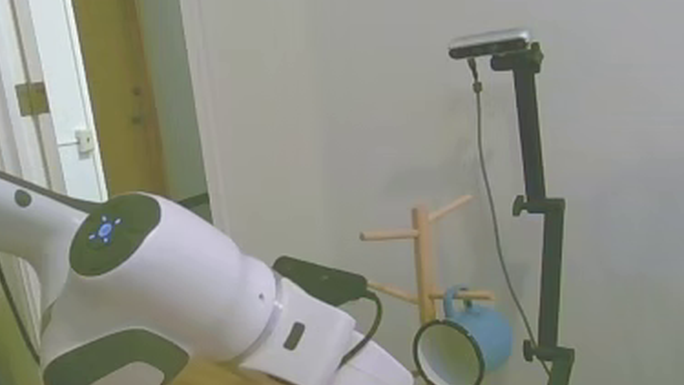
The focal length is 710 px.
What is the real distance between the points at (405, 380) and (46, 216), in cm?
30.6
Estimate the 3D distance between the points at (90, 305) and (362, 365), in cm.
19.9
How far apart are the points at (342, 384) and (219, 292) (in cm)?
11.4
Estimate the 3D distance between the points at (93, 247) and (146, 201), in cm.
4.6
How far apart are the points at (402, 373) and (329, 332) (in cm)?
7.5
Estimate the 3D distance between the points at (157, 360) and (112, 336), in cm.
3.6
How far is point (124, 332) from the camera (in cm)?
48.3
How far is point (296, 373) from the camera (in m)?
0.508
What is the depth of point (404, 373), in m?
0.541
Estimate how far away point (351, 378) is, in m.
0.516
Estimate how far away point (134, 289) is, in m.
0.459
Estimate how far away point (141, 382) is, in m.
0.504
